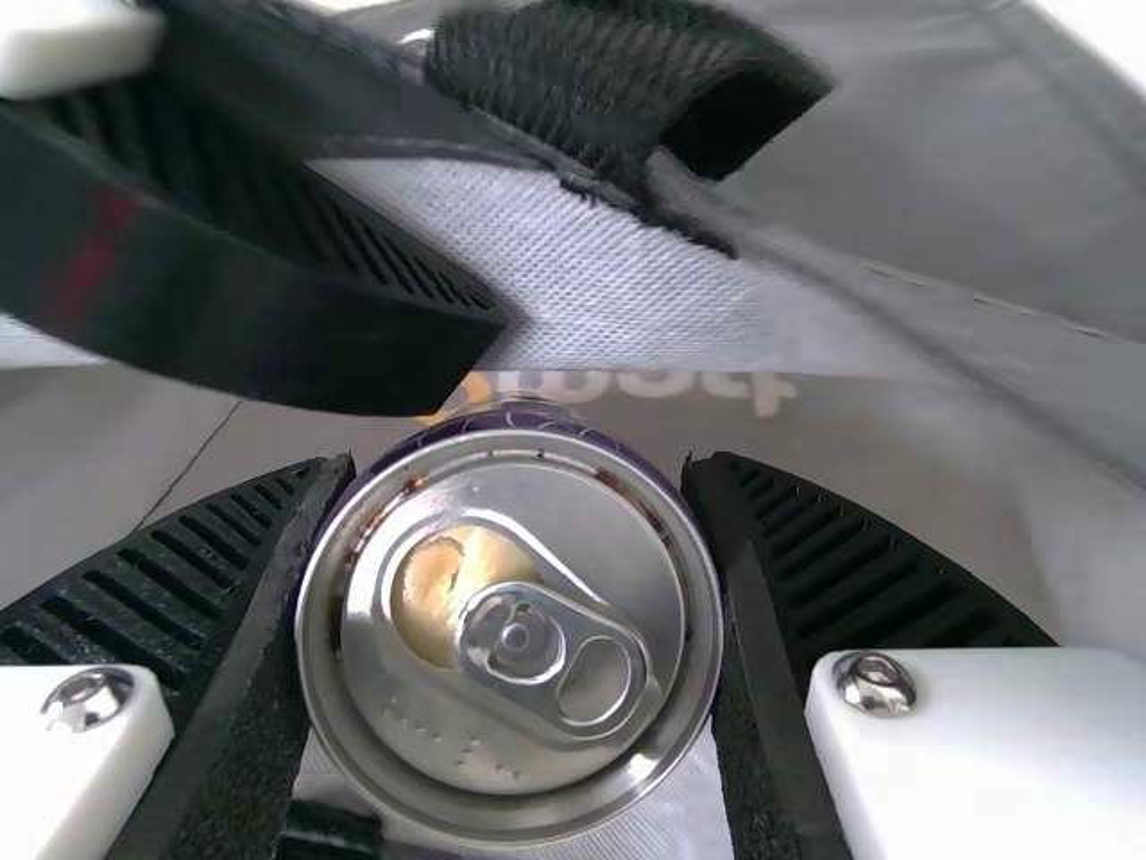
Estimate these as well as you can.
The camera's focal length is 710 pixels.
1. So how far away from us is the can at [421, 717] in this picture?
approx. 0.092 metres
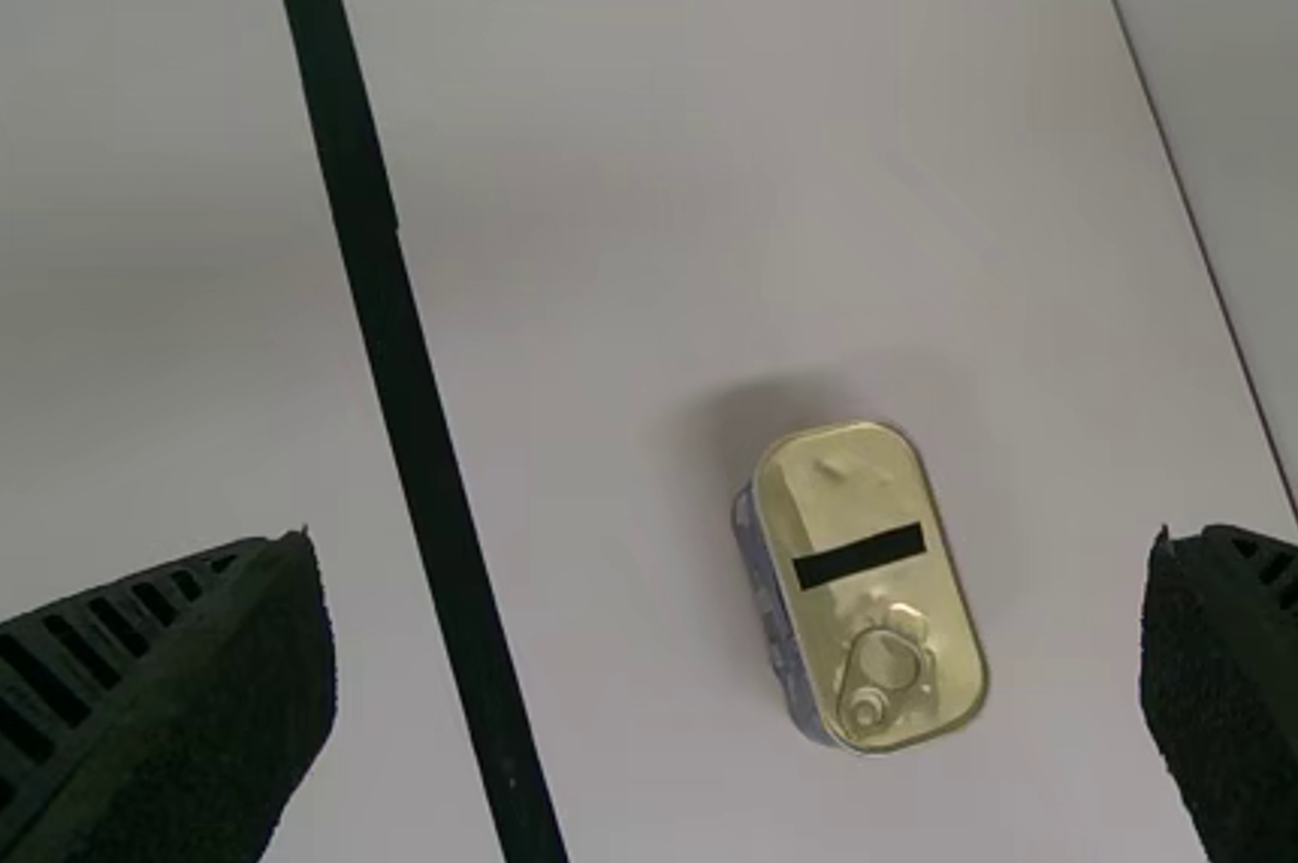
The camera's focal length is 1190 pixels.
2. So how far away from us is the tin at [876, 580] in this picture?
approx. 0.365 metres
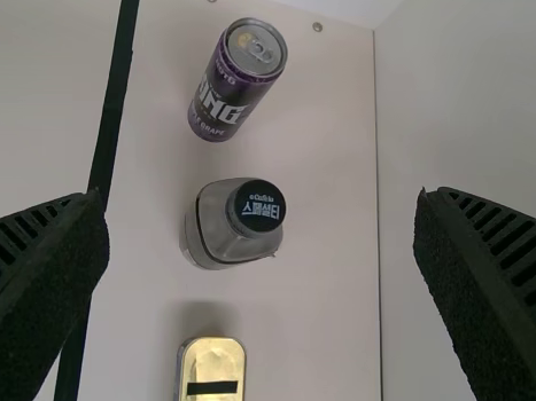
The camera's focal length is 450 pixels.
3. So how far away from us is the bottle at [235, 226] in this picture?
approx. 0.314 metres
